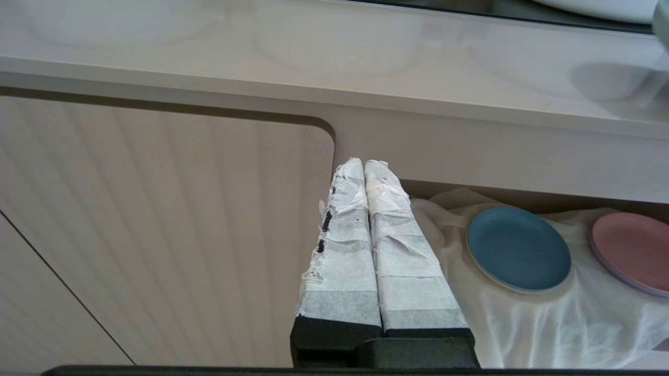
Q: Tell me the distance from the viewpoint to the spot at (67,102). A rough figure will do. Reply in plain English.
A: It's about 297 millimetres away.
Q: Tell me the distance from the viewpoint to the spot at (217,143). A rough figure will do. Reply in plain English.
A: It's about 321 millimetres away.
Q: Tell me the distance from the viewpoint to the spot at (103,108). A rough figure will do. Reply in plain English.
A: It's about 299 millimetres away.
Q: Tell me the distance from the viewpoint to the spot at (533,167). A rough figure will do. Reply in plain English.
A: It's about 344 millimetres away.
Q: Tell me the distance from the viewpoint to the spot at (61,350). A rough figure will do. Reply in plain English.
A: It's about 722 millimetres away.
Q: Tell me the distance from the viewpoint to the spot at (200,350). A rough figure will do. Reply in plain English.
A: It's about 691 millimetres away.
